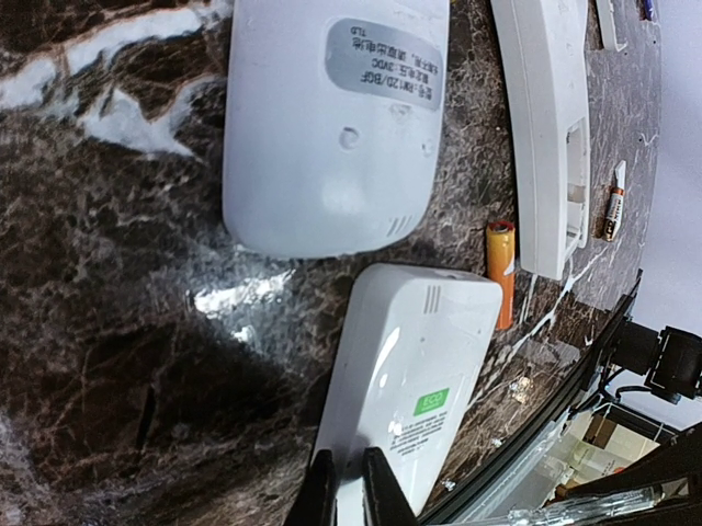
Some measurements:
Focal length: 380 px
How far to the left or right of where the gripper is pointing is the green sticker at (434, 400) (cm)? 2.5 centimetres to the right
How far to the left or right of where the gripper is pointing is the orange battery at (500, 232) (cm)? 5.1 centimetres to the right
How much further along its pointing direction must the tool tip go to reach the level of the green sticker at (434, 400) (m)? 0.017 metres
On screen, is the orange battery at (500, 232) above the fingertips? yes
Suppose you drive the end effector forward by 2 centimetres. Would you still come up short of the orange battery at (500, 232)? yes
